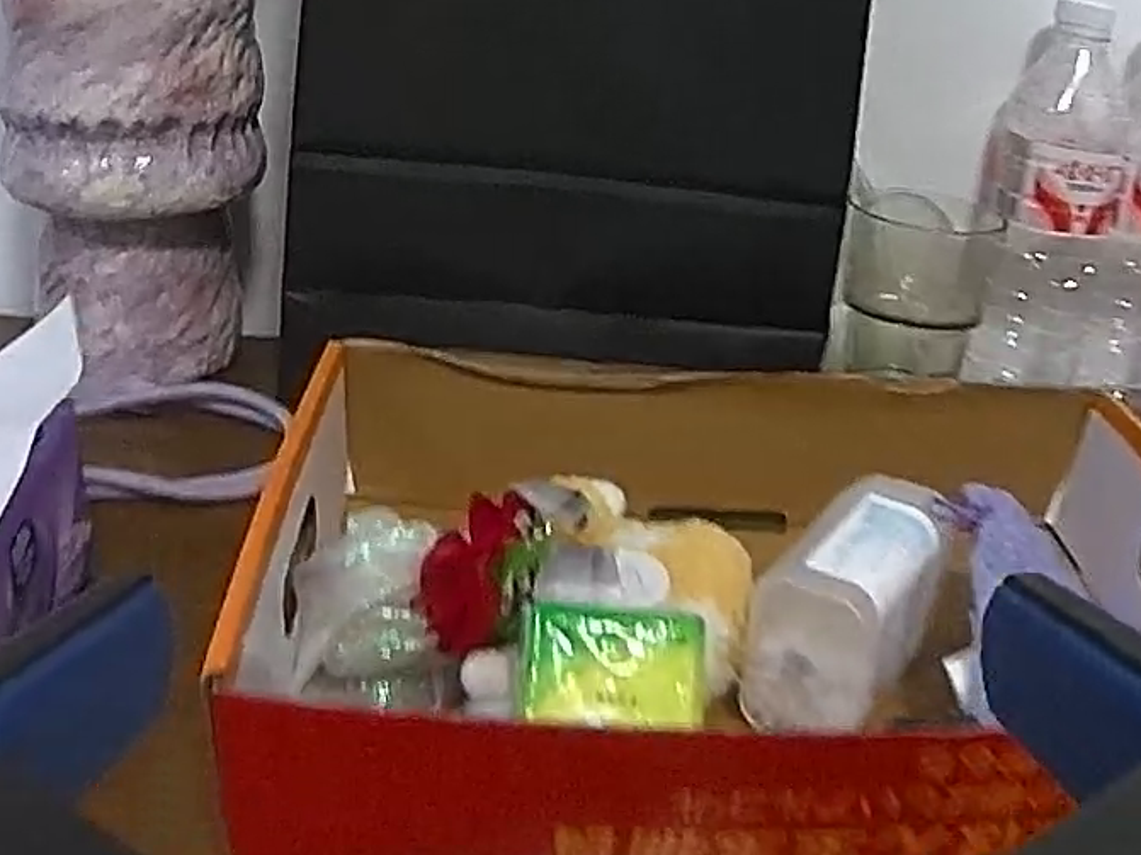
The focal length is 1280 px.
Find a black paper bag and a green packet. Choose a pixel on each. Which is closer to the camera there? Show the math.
Black paper bag: at (582, 51), depth: about 54.7 cm
Green packet: at (611, 663), depth: about 32.0 cm
Depths: 32.0 < 54.7
Closer to the camera: green packet
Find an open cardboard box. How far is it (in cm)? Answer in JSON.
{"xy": [641, 808], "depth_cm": 29.6}
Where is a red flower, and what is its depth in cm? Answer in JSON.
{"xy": [480, 578], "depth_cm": 35.2}
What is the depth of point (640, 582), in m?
0.36
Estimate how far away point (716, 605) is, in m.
0.38
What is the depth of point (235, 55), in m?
0.57
